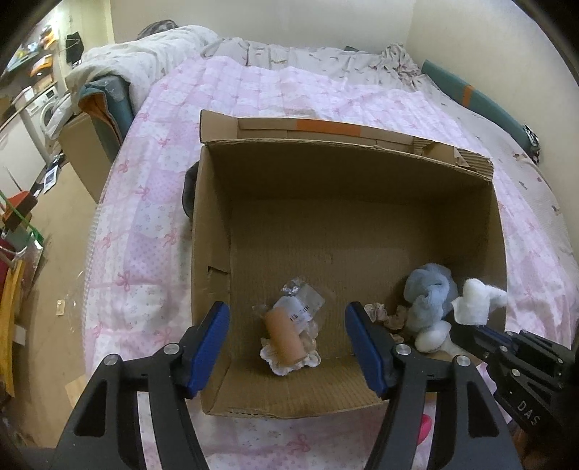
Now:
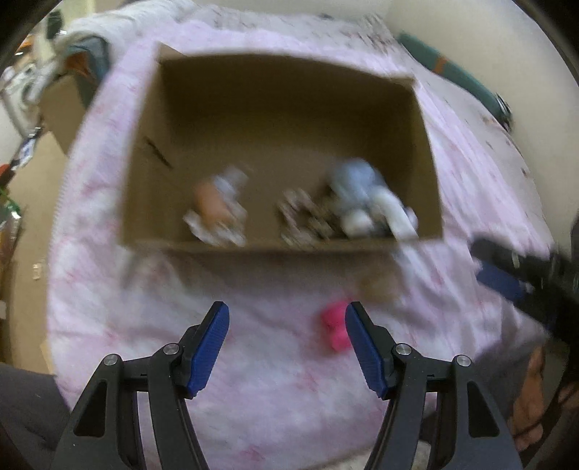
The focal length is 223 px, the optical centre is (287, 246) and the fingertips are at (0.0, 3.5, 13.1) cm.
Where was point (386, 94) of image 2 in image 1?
[459, 184]
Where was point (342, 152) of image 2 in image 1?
[408, 245]
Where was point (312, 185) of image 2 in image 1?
[385, 293]
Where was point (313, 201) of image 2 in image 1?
[388, 312]
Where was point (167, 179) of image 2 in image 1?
[227, 292]
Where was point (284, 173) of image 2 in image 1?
[357, 282]
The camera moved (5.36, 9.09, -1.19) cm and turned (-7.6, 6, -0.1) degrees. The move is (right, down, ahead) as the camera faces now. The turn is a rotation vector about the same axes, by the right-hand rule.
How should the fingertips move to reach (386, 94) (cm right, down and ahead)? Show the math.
Same point in image 1: (459, 184)
Lens distortion: too large to triangulate
Depth by eye: about 19.8 cm
Right of the camera: about 11.6 cm
Down from the camera: about -17.8 cm
From the fingertips = (right, down, depth) - fingertips = (11.6, -17.8, 19.8) - (0.0, 3.5, 13.1) = (11.6, -21.3, 6.7) cm
Between the fingers? no
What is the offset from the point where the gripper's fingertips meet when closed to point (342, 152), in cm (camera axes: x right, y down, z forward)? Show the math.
Same point in image 1: (408, 245)
Lens distortion: too large to triangulate
Depth by eye: about 26.5 cm
Right of the camera: about 7.1 cm
Down from the camera: about -12.1 cm
From the fingertips = (right, down, depth) - fingertips = (7.1, -12.1, 26.5) - (0.0, 3.5, 13.1) = (7.1, -15.6, 13.4) cm
Between the fingers? no
